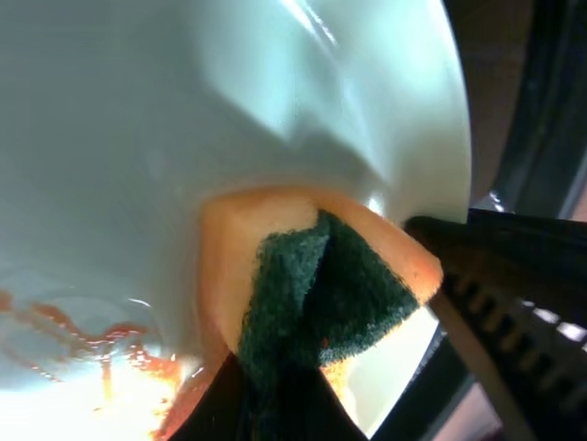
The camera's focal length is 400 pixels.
Work out how far the sponge near (327, 288) is from the camera's viewpoint.
8.0 cm
Order the point at (1, 154) and the point at (341, 240) by distance to the camera: which is closest?
the point at (1, 154)
Could you tell me how far apart the point at (138, 151) and the sponge near (327, 288) really are?
4.5 cm
Find the depth of the point at (136, 240).
8.0 cm
